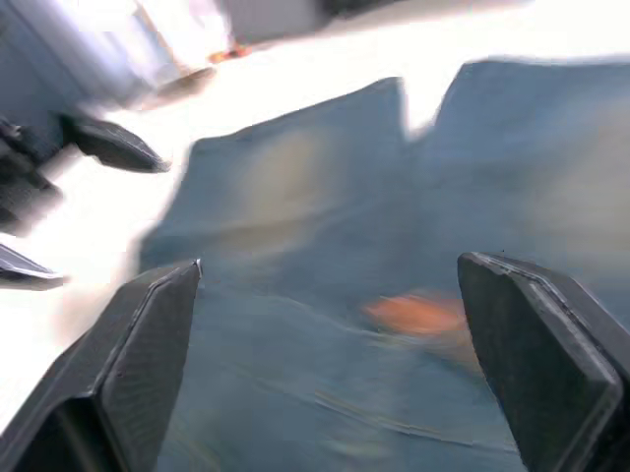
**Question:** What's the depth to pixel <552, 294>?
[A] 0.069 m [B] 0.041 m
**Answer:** [A] 0.069 m

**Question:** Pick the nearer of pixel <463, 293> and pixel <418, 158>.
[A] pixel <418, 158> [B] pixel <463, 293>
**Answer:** [B] pixel <463, 293>

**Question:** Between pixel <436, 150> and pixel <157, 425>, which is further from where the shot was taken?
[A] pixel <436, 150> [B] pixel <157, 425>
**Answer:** [A] pixel <436, 150>

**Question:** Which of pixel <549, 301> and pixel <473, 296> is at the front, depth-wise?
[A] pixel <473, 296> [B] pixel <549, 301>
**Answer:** [B] pixel <549, 301>

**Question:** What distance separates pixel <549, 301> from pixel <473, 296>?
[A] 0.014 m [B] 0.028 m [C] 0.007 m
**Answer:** [B] 0.028 m

